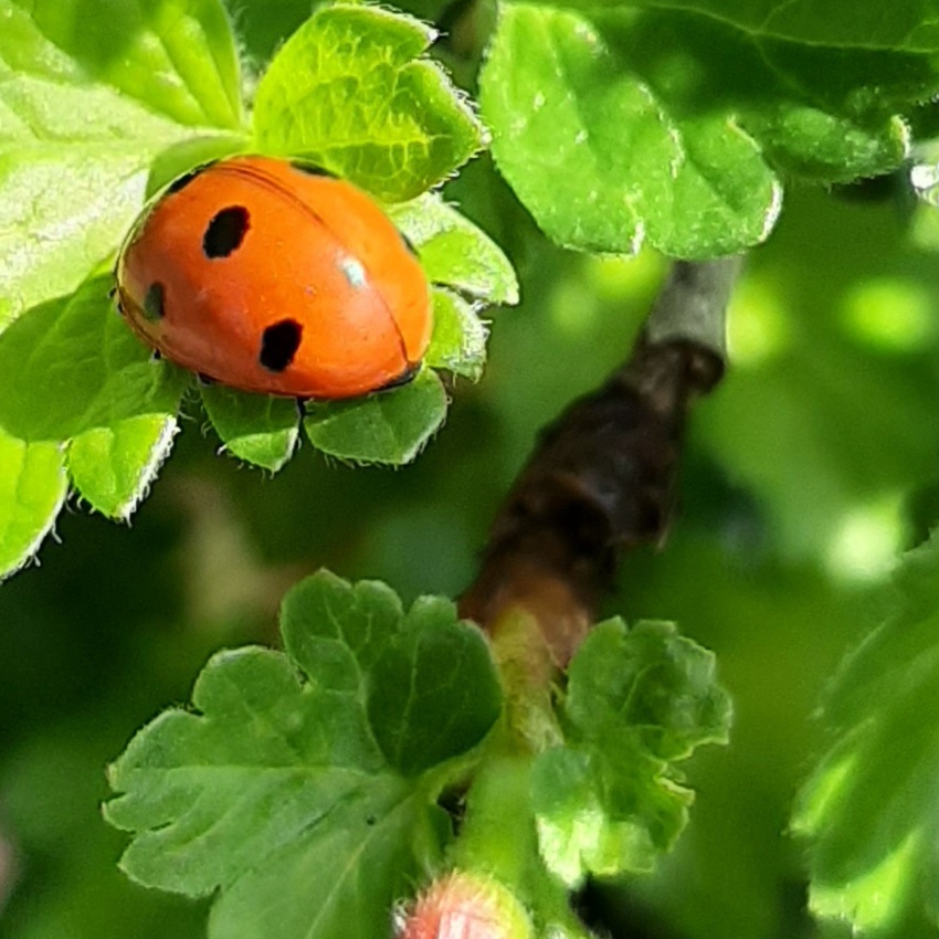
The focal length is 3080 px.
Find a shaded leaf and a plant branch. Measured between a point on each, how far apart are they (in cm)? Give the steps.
Shaded leaf: at (625, 748), depth ≈ 6.6 cm
Plant branch: at (605, 472), depth ≈ 7.1 cm
Offset across the image ≈ 0.6 cm
Depth offset = 7.1 - 6.6 = 0.5 cm
Total distance = sqrt(offset across the image^2 + depth offset^2) = sqrt(0.6^2 + 0.5^2) = 0.8 cm
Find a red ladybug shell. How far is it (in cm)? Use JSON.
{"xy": [275, 283], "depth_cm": 6.8}
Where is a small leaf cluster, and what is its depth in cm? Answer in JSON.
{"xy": [22, 206], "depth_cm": 7.1}
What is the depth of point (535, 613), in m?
0.069
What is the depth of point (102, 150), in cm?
7.2
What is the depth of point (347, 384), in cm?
6.8
